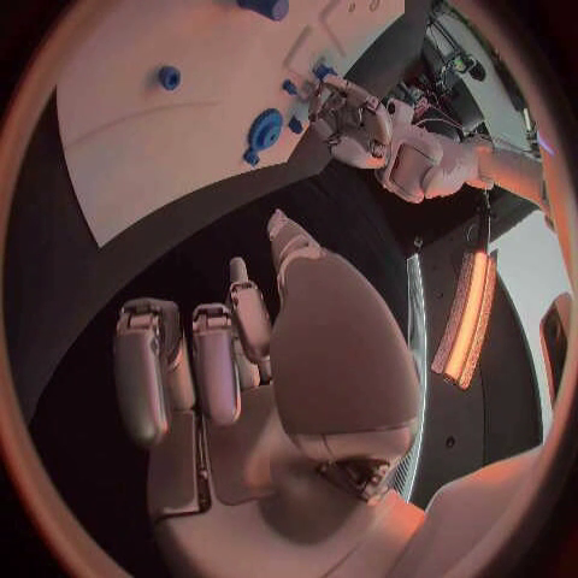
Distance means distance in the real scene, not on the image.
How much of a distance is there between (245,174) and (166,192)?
0.560ft

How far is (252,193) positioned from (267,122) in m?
0.209

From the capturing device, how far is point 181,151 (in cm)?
13.2

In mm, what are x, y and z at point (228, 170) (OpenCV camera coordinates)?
(-91, -154, 229)

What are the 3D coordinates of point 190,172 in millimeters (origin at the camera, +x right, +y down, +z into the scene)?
(-121, -120, 170)

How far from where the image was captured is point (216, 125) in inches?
5.60

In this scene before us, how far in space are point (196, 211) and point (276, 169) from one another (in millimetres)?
226

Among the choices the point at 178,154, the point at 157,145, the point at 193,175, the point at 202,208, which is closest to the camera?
the point at 157,145

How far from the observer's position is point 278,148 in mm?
290

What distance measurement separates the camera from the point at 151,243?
0.667 feet

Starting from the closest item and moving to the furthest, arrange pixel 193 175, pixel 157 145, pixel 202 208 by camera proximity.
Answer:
1. pixel 157 145
2. pixel 193 175
3. pixel 202 208

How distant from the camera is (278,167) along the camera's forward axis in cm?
37.8

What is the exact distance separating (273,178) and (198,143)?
0.983 ft

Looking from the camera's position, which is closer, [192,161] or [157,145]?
[157,145]

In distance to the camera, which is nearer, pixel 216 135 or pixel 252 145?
pixel 216 135

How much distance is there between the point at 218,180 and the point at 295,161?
283 millimetres

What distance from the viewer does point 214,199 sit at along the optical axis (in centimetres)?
27.4

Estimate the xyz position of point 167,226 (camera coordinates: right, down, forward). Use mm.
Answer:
(-187, -79, 216)

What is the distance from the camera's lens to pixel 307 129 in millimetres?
304

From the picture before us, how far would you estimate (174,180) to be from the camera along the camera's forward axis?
6.11 inches

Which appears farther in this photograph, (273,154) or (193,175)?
(273,154)

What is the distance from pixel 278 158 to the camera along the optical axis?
1.063ft

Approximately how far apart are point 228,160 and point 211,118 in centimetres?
8.1
